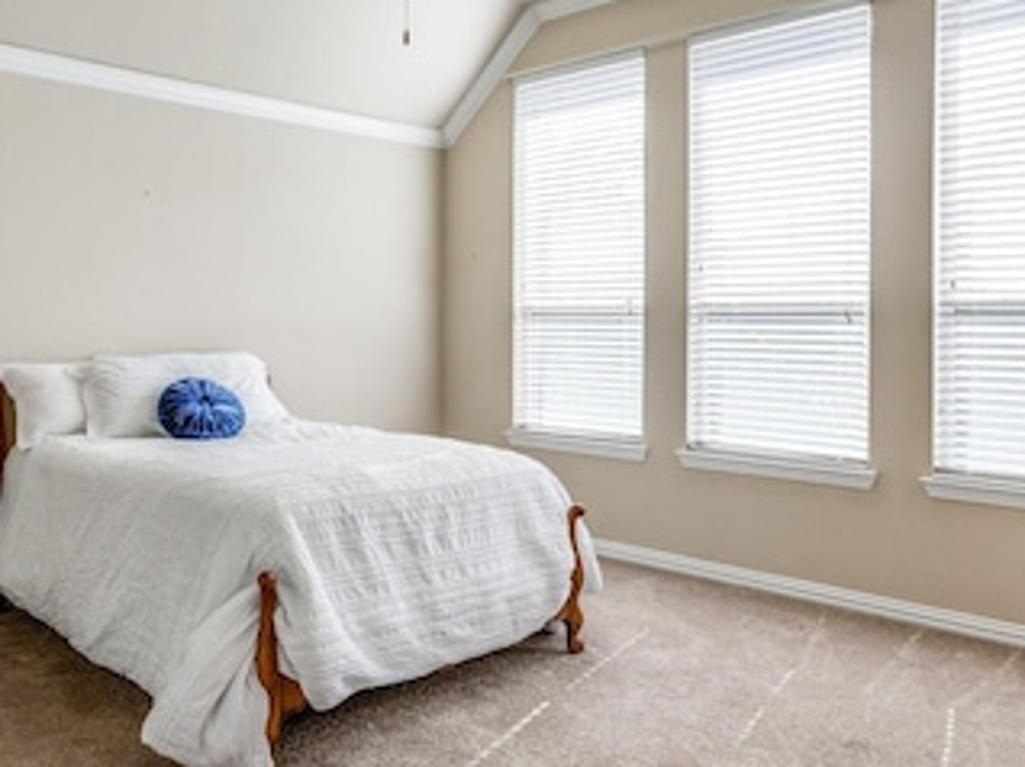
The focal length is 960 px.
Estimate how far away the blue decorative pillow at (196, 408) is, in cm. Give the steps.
Opposite edges: (156, 408), (245, 408)
Actual size ≈ 35.5 cm
Size in the image = 245 − 156 = 89 px
Depth = focal length × actual size / size in the image = 960 × 35.5 / 89 = 382.9 cm
